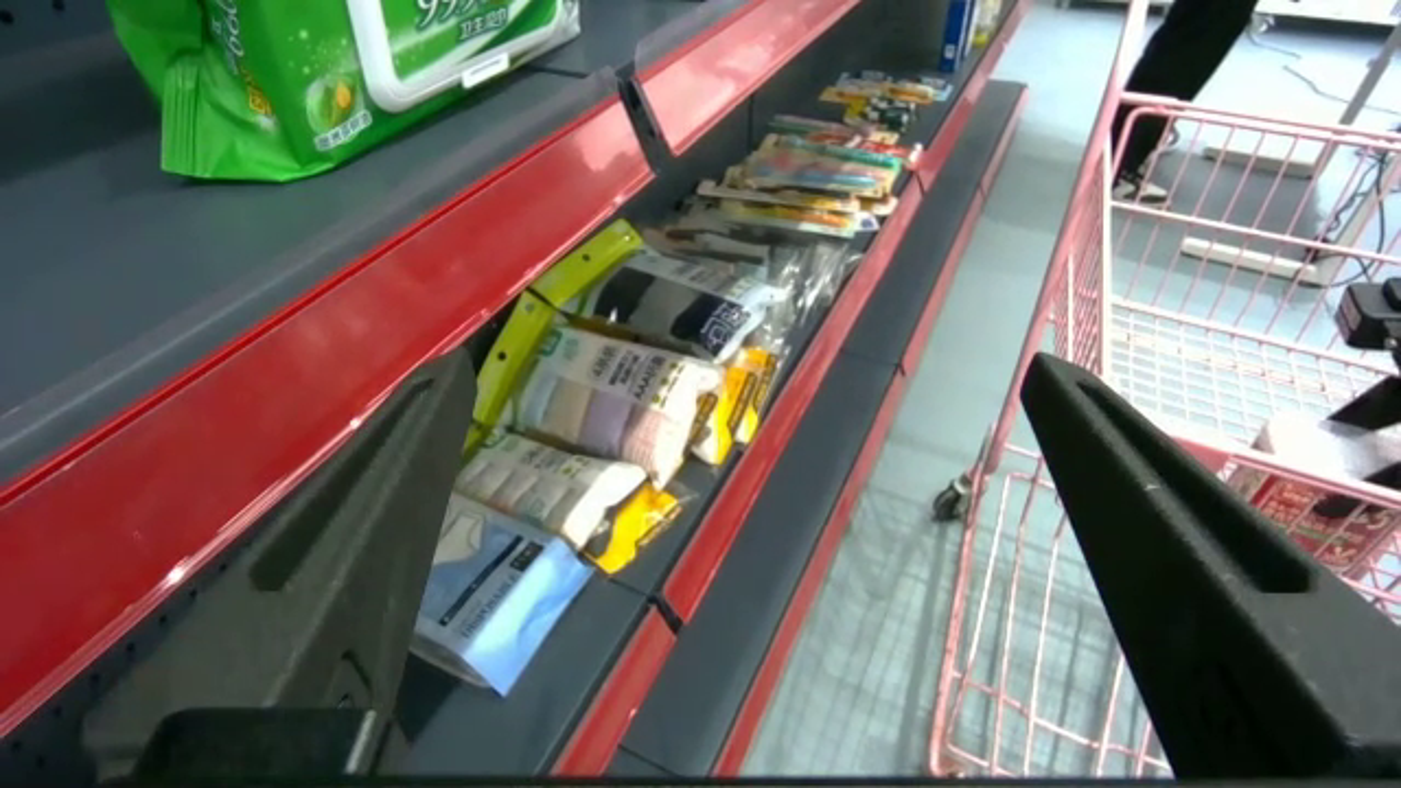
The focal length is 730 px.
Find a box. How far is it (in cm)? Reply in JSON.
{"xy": [508, 576], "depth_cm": 57.4}
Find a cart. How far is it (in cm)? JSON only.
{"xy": [1194, 283], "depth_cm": 175.5}
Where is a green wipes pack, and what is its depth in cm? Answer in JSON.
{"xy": [294, 79], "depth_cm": 23.7}
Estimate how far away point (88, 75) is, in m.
0.350
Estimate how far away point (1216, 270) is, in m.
1.802
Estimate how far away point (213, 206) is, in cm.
24.6
